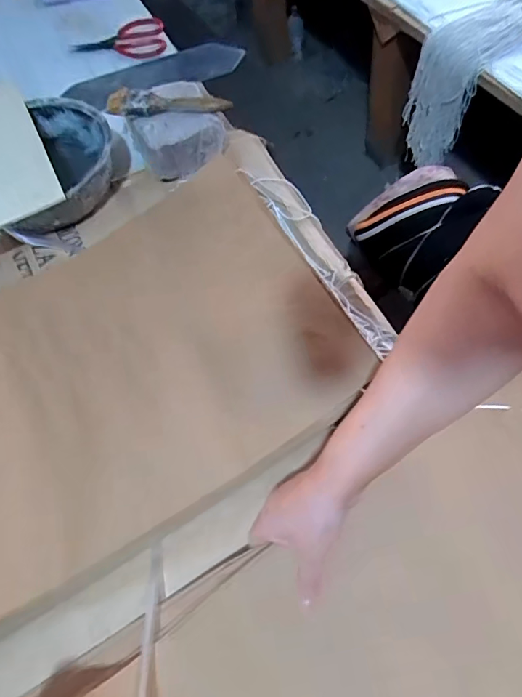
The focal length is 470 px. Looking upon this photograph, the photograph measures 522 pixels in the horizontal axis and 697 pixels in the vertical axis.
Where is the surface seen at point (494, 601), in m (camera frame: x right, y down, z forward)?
(0.187, 0.203, 0.368)

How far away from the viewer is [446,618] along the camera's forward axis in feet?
1.22

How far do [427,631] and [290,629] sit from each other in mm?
112

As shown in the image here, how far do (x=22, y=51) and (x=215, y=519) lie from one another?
1.08 meters

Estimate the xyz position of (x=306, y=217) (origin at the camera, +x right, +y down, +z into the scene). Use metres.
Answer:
(0.064, -0.182, 0.651)

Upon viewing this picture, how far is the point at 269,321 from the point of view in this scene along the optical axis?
1.663 feet

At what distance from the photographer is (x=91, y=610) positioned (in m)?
0.47

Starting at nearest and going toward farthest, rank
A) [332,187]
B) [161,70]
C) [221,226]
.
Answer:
1. [221,226]
2. [161,70]
3. [332,187]

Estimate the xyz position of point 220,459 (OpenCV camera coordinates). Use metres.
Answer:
(-0.038, 0.107, 0.462)

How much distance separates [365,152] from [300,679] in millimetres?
1629

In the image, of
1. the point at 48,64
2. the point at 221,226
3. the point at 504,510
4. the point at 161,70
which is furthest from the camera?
the point at 48,64

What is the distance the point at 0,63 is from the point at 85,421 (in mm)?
954

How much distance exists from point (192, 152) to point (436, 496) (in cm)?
56.8

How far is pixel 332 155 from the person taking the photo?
5.425 ft

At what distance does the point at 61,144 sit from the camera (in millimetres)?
781

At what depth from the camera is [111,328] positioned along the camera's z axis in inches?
22.33

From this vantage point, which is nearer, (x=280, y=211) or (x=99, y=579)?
(x=99, y=579)

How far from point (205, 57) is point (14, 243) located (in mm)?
504

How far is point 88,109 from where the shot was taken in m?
0.73

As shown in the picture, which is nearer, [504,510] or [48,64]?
[504,510]

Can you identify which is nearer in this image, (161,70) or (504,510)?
(504,510)

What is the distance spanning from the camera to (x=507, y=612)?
1.189 ft

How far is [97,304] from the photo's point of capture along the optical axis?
1.940 feet
